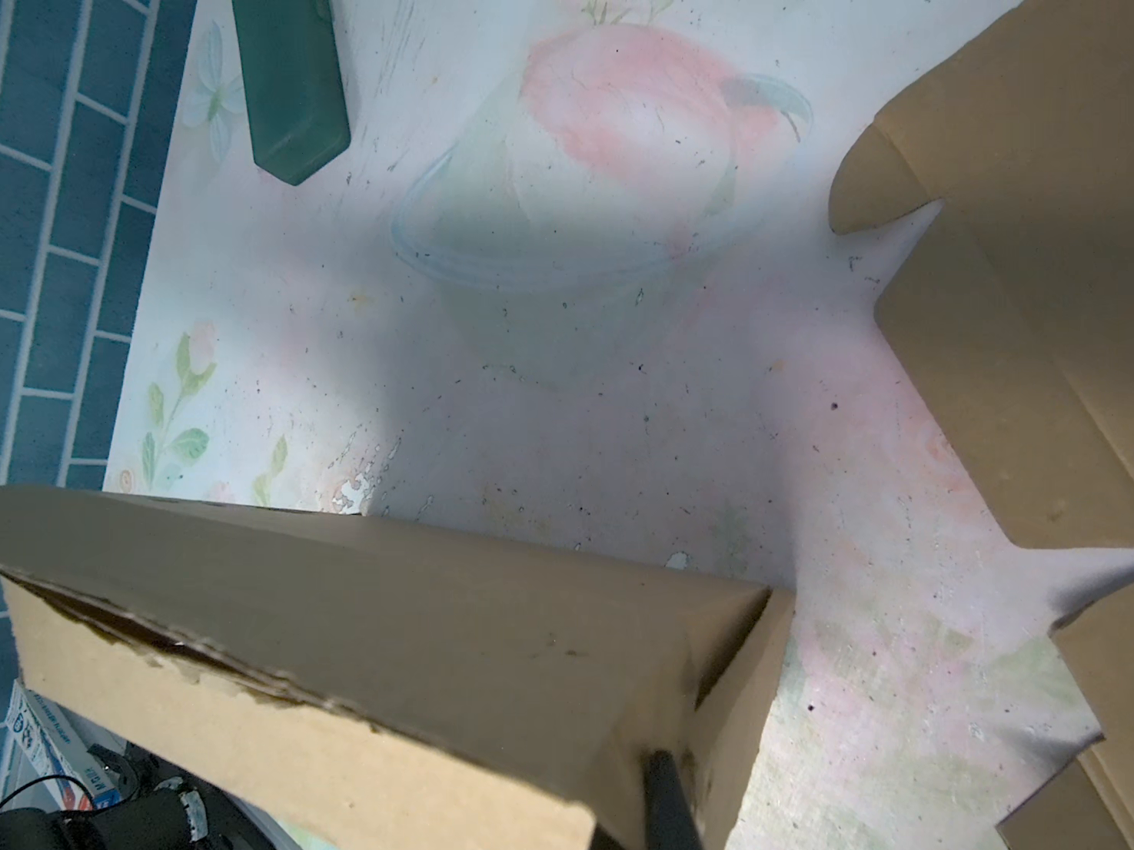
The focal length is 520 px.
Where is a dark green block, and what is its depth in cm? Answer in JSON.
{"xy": [284, 30], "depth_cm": 36.7}
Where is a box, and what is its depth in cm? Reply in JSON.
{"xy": [1120, 318], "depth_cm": 20.4}
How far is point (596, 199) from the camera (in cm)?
29.9
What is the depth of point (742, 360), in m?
0.265
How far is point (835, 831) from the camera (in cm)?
24.4
